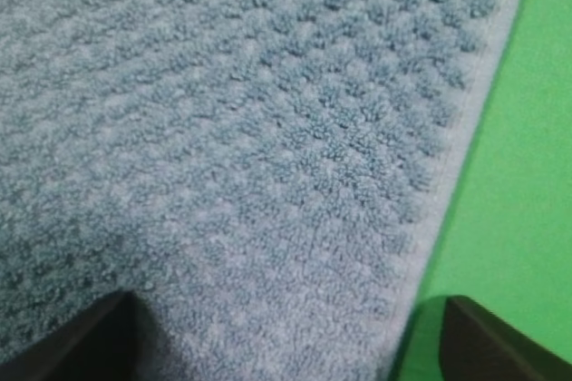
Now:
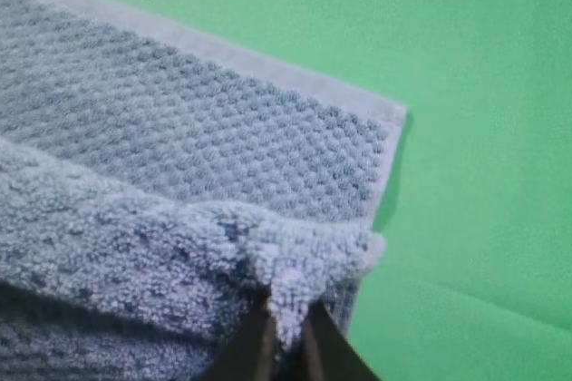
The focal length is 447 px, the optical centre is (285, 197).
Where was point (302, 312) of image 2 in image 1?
moved
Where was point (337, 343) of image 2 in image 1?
on the gripper
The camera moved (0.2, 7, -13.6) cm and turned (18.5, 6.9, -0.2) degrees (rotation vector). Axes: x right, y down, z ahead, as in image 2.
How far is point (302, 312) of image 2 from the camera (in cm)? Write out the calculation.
Match in image 1: it moved, so can't triangulate
Depth ≈ 10.5 cm
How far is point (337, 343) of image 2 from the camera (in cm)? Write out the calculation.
Match in image 1: it moves with the camera, so can't triangulate
Depth ≈ 9.2 cm
